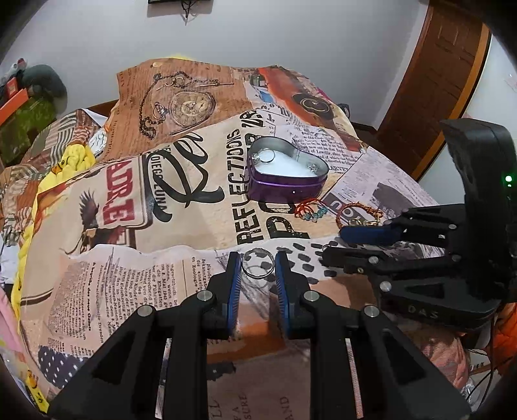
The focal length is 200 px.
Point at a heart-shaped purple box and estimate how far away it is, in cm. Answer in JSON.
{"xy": [262, 187], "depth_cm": 19.7}
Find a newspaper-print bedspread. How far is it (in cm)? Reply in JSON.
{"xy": [142, 228], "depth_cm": 17.6}
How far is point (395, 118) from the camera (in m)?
1.545
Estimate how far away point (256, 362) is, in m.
0.100
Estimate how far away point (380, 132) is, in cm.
179.4
